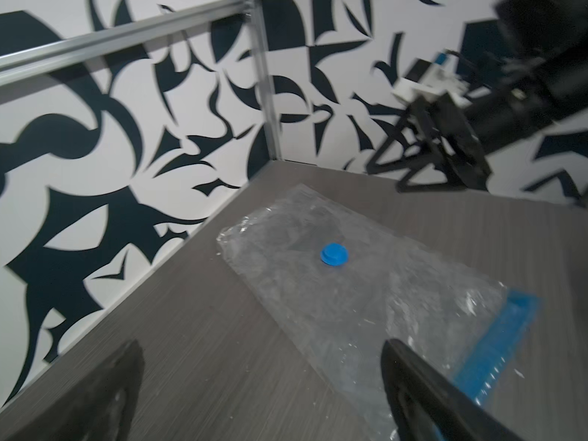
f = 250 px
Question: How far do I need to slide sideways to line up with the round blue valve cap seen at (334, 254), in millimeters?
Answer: 151 millimeters right

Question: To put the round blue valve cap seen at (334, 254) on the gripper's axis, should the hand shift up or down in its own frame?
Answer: down

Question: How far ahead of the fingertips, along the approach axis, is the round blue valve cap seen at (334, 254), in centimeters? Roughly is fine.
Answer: 34 centimeters

